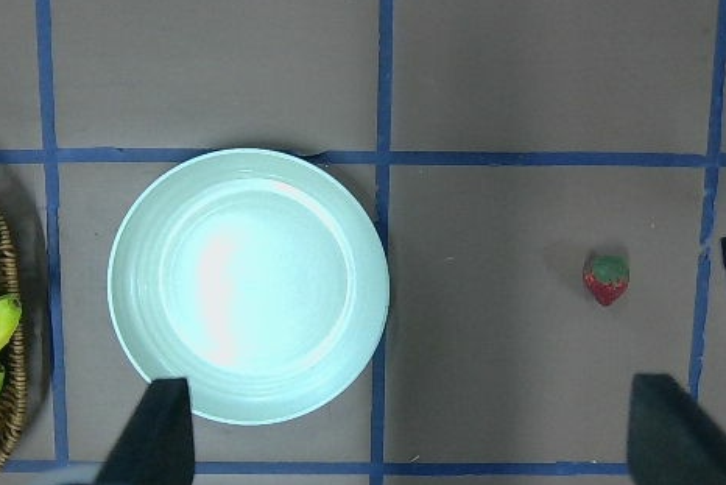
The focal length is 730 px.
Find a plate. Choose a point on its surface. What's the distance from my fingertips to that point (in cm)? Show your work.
Where the fingertips would meet: pixel (409, 391), depth ≈ 15.9 cm
Plate: pixel (246, 283), depth ≈ 52.7 cm
Ahead = object depth - fingertip depth = 52.7 - 15.9 = 36.8 cm
Right of the fingertips ≈ -9.1 cm
Down from the fingertips ≈ 1.1 cm
Straight-line distance = sqrt(ahead^2 + right^2 + down^2) = sqrt(36.8^2 + (-9.1)^2 + 1.1^2) = 37.9 cm
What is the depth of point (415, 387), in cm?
54.5
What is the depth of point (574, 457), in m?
0.553
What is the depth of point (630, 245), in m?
0.533
